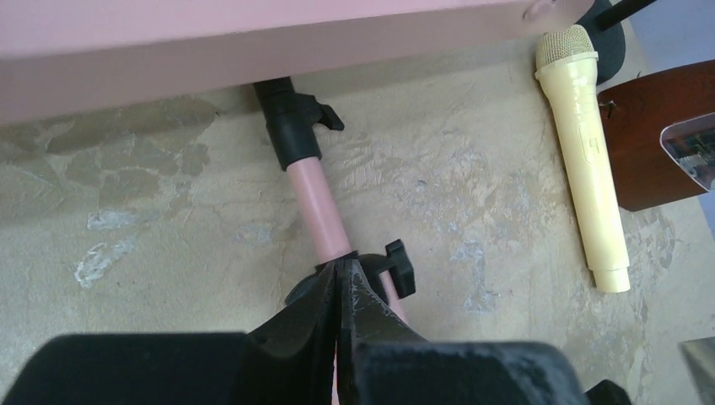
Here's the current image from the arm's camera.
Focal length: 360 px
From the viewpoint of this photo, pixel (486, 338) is 0.273 metres away.
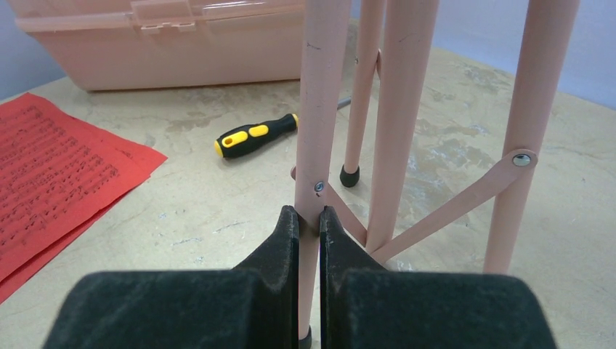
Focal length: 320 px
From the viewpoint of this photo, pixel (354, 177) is 0.313 metres away.
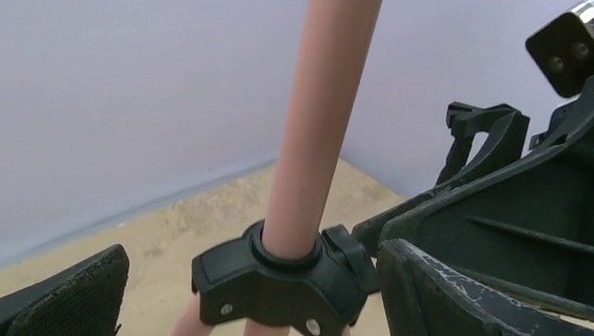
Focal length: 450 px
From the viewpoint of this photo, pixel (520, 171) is 0.173 metres away.
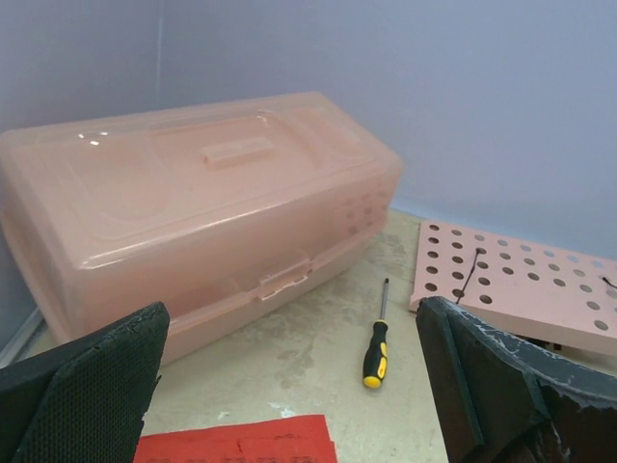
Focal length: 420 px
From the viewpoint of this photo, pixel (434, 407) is 0.523 metres away.
